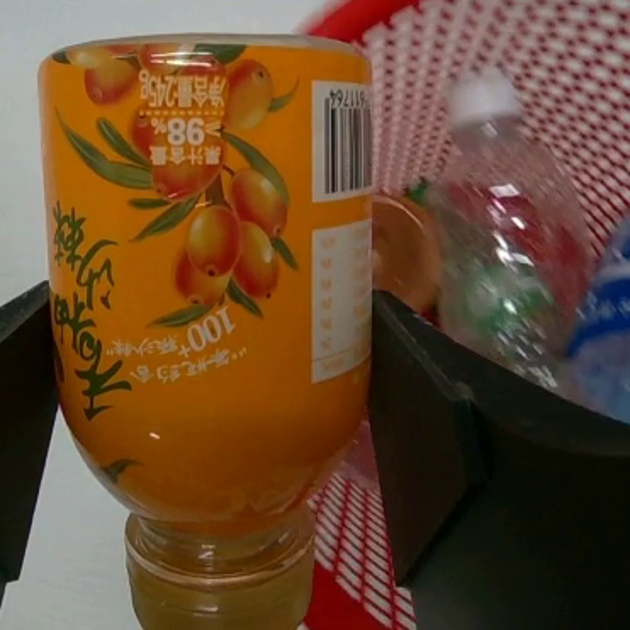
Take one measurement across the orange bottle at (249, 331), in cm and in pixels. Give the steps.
Real size ≈ 5.8 cm
Edge pixels: (55, 335), (369, 330)
Size in the image = √((369 - 55)² + (335 - 330)²) = 314 px
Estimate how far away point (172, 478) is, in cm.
11.2
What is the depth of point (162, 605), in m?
0.12
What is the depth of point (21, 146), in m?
0.46
